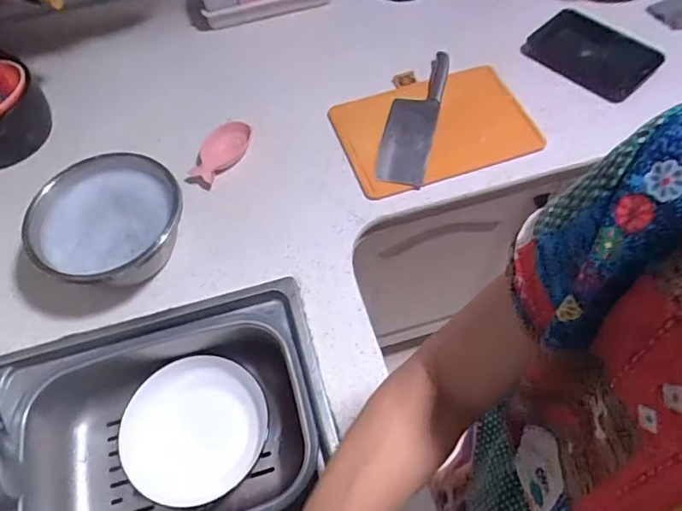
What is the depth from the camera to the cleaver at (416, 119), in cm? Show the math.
Edge pixels: (440, 51), (409, 186)
True size across the line of sight: about 22.4 cm
Size in the image = sqrt((440 - 409)^2 + (186 - 51)^2) = 139 px
Focal length: about 510 px
Depth = focal length * true size / size in the image = 510 * 22.4 / 139 = 82.2 cm
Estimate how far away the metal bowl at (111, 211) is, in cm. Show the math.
Edge pixels: (24, 219), (180, 219)
True size across the line of sight: about 20.8 cm
Size in the image = 180 - 24 = 156 px
Depth = focal length * true size / size in the image = 510 * 20.8 / 156 = 68.0 cm
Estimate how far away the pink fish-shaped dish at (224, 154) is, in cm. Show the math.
Edge pixels: (246, 123), (191, 178)
True size across the line of sight: about 12.0 cm
Size in the image = sqrt((246 - 191)^2 + (178 - 123)^2) = 78 px
Depth = focal length * true size / size in the image = 510 * 12.0 / 78 = 78.5 cm
